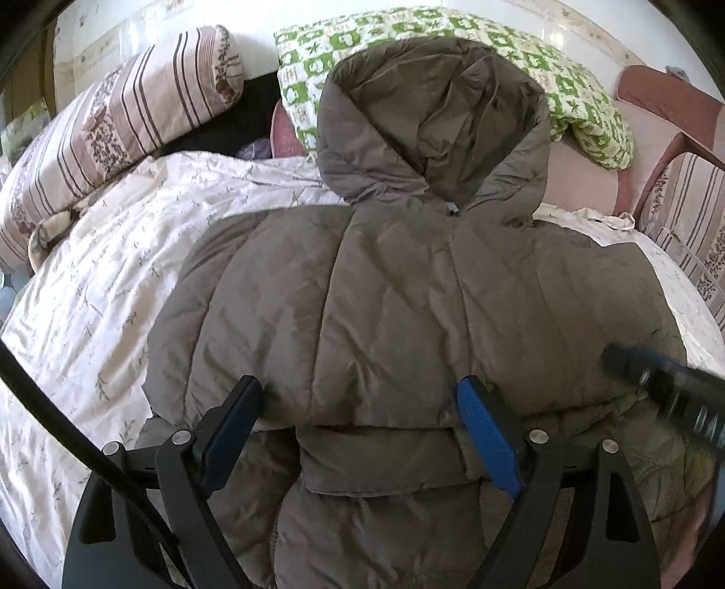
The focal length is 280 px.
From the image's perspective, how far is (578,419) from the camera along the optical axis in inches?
4.57

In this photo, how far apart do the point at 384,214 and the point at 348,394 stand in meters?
0.137

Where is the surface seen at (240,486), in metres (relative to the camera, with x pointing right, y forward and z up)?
(-0.056, 0.100, -0.085)

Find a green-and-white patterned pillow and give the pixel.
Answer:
[584,104]

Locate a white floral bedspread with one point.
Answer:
(90,281)

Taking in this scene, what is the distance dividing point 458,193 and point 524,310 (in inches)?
9.88

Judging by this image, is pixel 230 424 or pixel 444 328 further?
pixel 444 328

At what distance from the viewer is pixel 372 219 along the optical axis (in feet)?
0.622

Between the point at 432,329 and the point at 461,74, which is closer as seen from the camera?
the point at 432,329

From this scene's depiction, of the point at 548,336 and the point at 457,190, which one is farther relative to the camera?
the point at 457,190

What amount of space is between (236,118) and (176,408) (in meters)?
0.512

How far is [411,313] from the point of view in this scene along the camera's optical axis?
0.421ft

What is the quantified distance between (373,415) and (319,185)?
0.355 meters

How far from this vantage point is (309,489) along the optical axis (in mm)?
100

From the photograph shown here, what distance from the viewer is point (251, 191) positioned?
361 mm

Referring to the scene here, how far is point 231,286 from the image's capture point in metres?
0.149

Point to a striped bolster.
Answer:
(113, 126)

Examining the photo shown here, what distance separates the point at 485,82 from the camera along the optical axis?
0.698ft

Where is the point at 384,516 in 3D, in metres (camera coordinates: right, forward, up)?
(0.010, 0.096, -0.094)

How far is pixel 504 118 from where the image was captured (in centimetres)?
25.8
